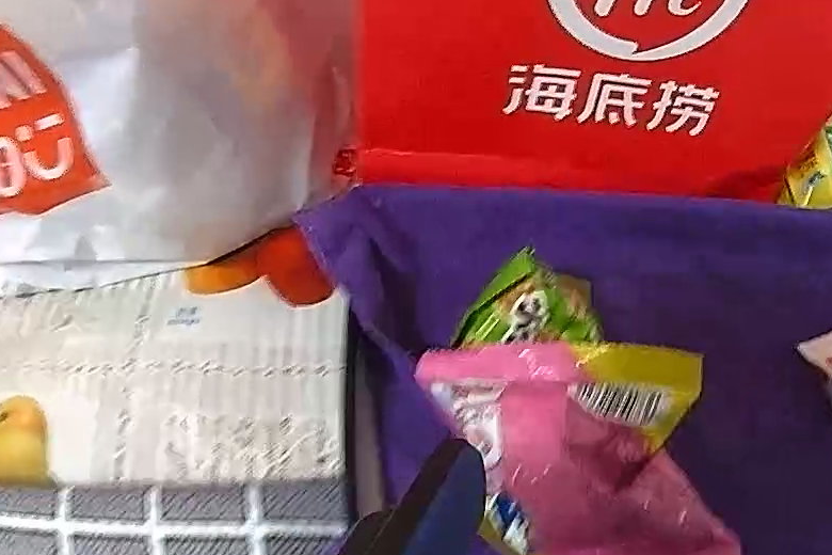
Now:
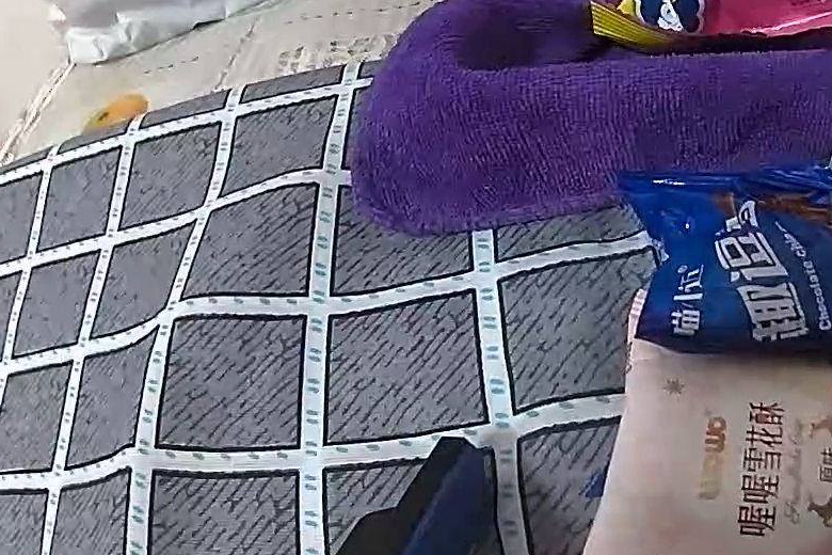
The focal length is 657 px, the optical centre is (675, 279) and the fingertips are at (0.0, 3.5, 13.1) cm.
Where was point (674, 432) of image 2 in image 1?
out of view
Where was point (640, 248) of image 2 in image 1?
out of view
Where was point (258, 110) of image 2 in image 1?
[181, 536]
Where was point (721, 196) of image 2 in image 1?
out of view
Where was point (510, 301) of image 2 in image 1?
out of view
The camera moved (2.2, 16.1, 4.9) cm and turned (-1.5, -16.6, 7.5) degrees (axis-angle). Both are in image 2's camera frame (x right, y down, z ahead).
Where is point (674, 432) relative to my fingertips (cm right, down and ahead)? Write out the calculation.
In image 1: out of view, so can't triangulate
Depth ≈ 10.6 cm
Right of the camera = (x − centre x) × depth / focal length = (674 − 675) × 10.6 / 657 = 0.0 cm
Down from the camera = (y − centre y) × depth / focal length = (432 − 279) × 10.6 / 657 = 2.5 cm
Offset = (right, down, depth) − fingertips = (0.0, 2.5, 10.6) − (0.0, 3.5, 13.1) = (0.0, -1.0, -2.5) cm
If I closed now, would that point be between the fingertips? maybe
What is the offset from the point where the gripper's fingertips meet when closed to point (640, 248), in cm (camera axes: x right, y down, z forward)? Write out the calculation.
In image 1: out of view, so can't triangulate
Depth ≈ 14.9 cm
Right of the camera = (x − centre x) × depth / focal length = (640 − 675) × 14.9 / 657 = -0.8 cm
Down from the camera = (y − centre y) × depth / focal length = (248 − 279) × 14.9 / 657 = -0.7 cm
Offset = (right, down, depth) − fingertips = (-0.8, -0.7, 14.9) − (0.0, 3.5, 13.1) = (-0.8, -4.2, 1.8) cm
If I closed now, would that point be between the fingertips? no
